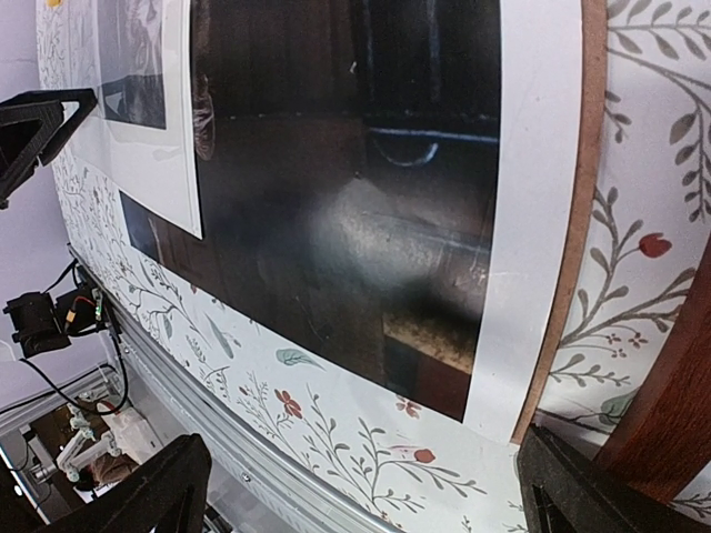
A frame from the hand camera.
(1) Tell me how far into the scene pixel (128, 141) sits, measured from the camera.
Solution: 7.9 in
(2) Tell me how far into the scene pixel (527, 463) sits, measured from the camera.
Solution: 3.7 in
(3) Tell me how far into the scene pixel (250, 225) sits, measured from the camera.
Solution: 5.5 in
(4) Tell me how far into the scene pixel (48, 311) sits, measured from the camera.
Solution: 16.6 in
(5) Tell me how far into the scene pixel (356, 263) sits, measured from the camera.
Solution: 4.4 in
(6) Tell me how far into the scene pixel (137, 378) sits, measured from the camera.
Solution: 19.7 in
